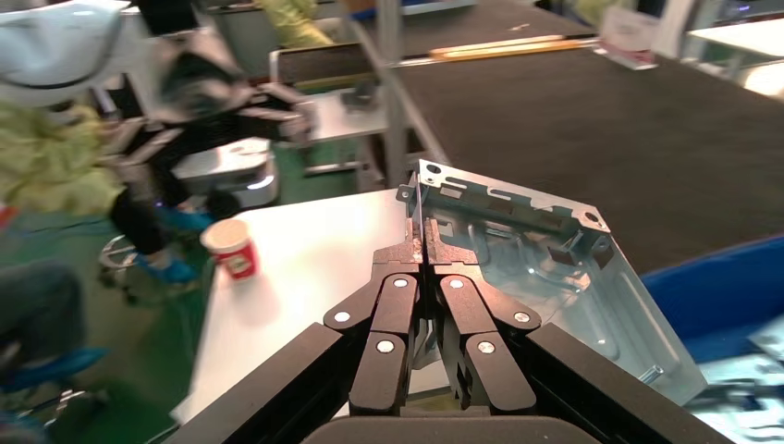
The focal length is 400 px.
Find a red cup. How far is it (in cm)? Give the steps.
Pixel: (226, 240)
Opposite edges: (215, 223), (255, 271)
Apparent span = √((255 − 215)² + (271 − 223)²) = 62 px
Physical span ≈ 11.1 cm
Distance from the camera = focal length × physical span / apparent span = 400 × 11.1 / 62 = 71.6 cm
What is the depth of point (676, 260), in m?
0.413
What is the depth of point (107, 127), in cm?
152.6
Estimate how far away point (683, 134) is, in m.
0.600
